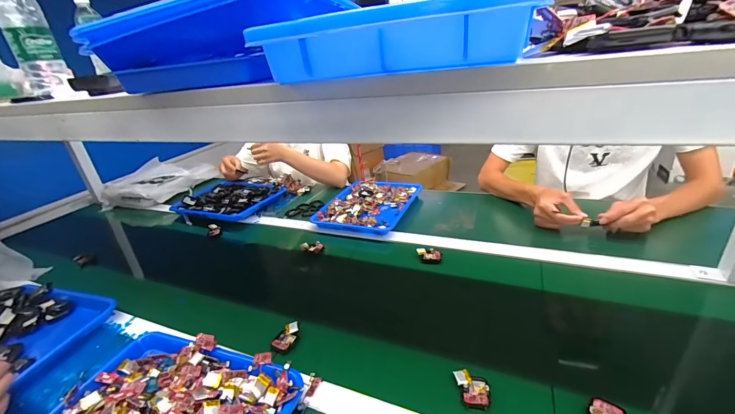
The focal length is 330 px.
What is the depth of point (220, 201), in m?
1.117
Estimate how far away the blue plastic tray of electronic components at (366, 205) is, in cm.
101.2
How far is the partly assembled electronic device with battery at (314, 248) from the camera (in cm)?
82.9
